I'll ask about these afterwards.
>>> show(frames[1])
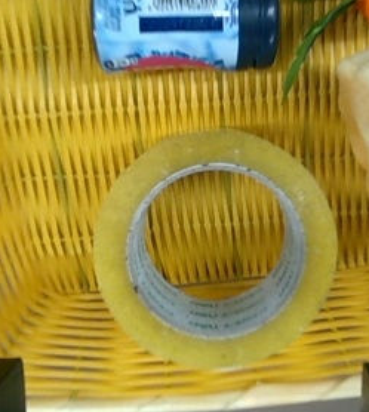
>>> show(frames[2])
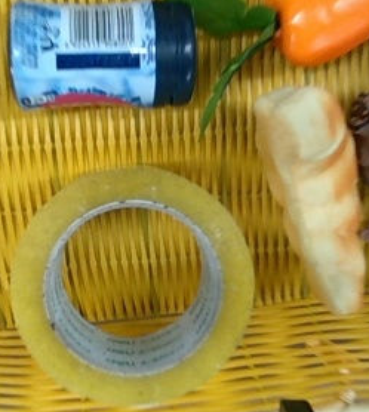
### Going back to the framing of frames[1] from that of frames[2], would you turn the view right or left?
Left

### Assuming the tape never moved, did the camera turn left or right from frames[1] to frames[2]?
Right

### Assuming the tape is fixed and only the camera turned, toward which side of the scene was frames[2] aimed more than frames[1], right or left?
Right

